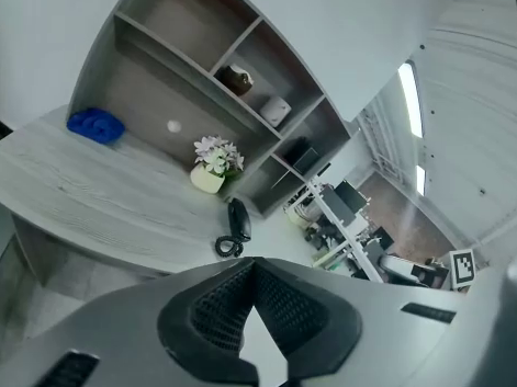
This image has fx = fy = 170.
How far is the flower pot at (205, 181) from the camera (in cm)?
64.3
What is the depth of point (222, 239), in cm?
47.0
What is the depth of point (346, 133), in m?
0.639
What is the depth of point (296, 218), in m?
3.441
